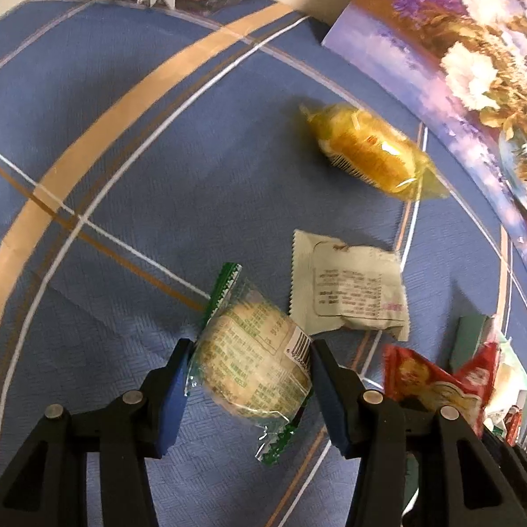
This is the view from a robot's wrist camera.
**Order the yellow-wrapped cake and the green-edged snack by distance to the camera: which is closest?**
That's the green-edged snack.

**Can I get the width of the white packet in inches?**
Looks like 2.0 inches.

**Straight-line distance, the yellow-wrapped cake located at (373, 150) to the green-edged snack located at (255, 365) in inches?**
About 5.7 inches, straight-line.

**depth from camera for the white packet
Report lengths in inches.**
The camera is 6.0 inches from the white packet.

